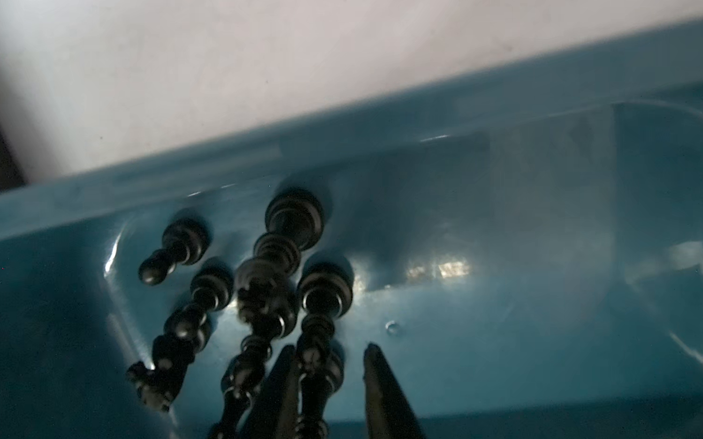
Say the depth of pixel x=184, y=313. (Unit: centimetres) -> That's 10.2 centimetres.
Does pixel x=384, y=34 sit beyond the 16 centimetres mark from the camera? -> nope
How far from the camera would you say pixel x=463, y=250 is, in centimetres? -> Somewhere near 11.0 centimetres.
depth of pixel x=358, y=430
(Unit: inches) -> Roughly 5.7 inches from the viewpoint.
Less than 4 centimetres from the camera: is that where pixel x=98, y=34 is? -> nope
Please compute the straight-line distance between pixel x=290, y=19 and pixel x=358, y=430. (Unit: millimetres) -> Roughly 152 millimetres.
